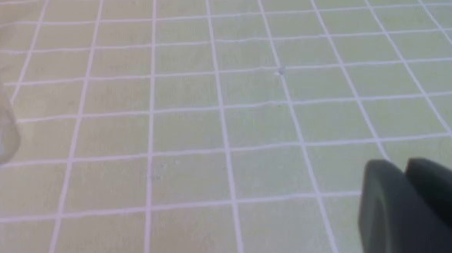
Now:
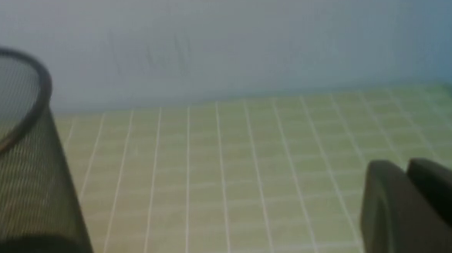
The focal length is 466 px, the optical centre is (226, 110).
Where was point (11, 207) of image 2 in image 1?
out of view
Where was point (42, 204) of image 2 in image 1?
out of view
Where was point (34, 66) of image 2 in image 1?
out of view
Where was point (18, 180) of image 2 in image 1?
out of view
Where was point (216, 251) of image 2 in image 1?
out of view
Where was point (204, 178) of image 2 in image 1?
out of view
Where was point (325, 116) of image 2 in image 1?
out of view
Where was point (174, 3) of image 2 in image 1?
out of view
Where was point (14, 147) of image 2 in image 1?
out of view
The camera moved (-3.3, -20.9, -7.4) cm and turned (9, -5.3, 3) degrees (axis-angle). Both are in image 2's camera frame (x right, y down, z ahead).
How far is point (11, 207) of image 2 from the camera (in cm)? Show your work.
In image 1: out of view, so can't triangulate
Depth by eye ≈ 34.7 cm
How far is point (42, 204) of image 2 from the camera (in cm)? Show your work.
In image 1: out of view, so can't triangulate
Depth by eye ≈ 37.5 cm
